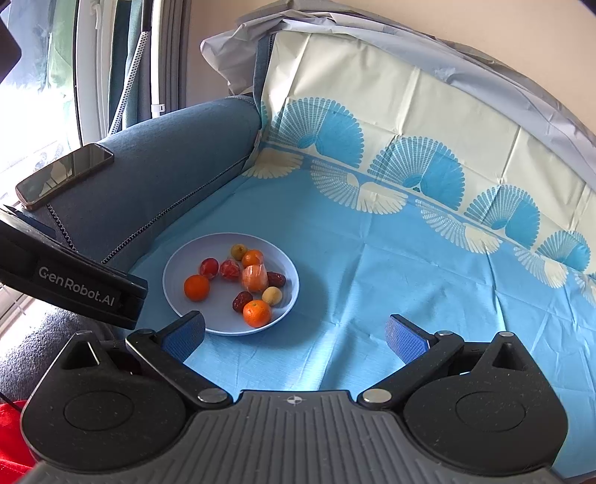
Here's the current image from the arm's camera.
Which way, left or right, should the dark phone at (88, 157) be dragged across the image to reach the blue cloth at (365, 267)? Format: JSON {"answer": "right"}
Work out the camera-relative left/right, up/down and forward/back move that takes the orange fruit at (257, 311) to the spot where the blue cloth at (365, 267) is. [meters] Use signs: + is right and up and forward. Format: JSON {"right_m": 0.174, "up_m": 0.046, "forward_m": 0.147}
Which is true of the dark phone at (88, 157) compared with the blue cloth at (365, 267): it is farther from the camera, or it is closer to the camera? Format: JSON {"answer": "closer"}
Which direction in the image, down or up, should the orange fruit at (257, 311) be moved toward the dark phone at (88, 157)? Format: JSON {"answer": "up"}
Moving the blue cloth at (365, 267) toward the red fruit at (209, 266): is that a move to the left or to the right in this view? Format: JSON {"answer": "left"}
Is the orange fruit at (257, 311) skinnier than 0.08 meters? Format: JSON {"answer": true}
